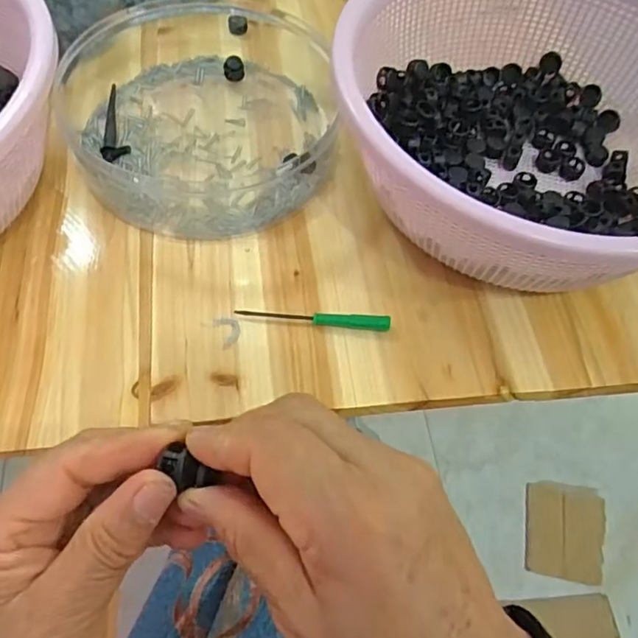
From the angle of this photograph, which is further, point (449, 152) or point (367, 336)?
point (449, 152)

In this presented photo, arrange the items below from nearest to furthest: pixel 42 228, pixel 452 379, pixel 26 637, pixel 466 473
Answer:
pixel 26 637
pixel 452 379
pixel 42 228
pixel 466 473

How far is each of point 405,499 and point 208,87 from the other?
16.11 inches

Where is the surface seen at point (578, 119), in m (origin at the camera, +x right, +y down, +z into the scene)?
(0.208, -0.159, 0.465)

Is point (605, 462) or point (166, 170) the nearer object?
point (166, 170)

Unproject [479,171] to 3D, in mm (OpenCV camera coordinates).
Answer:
(120, -111, 436)

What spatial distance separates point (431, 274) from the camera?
0.400m

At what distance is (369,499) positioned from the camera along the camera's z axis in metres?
0.163

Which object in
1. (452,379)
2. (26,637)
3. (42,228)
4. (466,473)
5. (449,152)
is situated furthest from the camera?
(466,473)

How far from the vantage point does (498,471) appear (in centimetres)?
114.1

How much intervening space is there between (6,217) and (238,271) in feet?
0.489

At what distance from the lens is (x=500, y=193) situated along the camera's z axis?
42.1cm

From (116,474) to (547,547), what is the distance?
106.4cm

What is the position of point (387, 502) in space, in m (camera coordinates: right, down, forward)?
(0.019, 0.052, 0.164)

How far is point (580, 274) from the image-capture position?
33.6cm

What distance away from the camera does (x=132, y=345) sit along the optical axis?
360mm

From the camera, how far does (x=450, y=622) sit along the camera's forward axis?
16.4 centimetres

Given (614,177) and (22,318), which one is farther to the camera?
(614,177)

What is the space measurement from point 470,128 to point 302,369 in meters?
0.241

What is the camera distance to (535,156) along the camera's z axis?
457 millimetres

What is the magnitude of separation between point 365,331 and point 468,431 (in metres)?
0.858

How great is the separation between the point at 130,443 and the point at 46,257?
22.6cm

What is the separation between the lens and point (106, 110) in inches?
17.82
